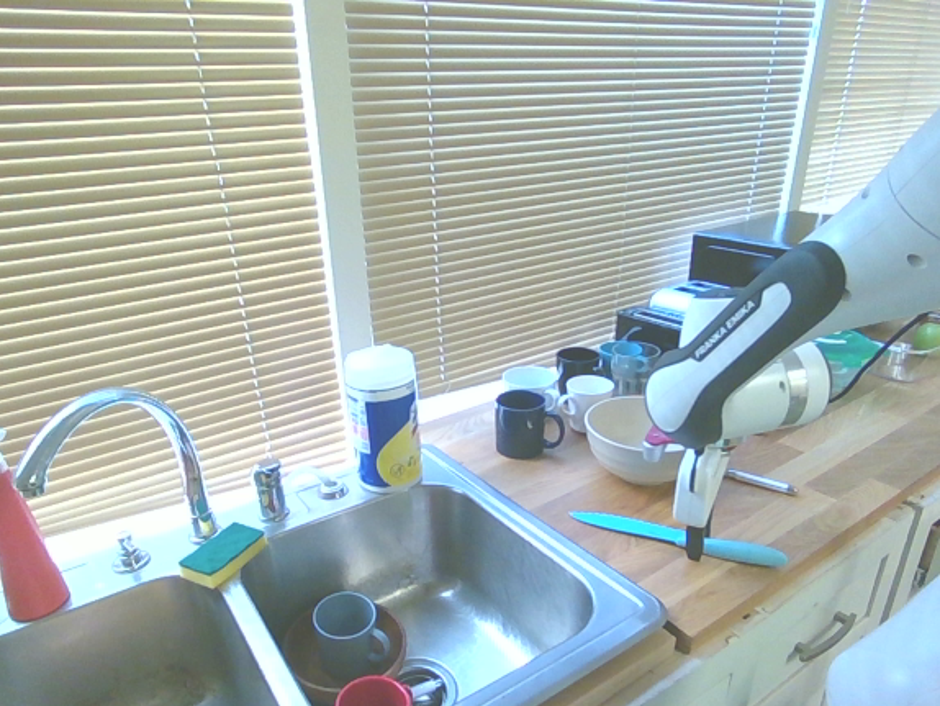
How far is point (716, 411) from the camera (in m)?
0.601
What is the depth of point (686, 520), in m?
0.737
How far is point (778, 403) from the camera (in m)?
0.619
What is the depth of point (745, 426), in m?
0.625
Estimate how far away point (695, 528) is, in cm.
79.6
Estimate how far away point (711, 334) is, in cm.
57.4
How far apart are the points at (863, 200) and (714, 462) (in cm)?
34.4
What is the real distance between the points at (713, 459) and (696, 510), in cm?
6.0
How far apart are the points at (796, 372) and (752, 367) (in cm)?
11.2
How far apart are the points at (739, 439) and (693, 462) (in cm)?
8.1
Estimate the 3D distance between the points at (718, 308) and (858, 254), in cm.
22.9
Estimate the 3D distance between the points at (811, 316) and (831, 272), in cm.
3.5
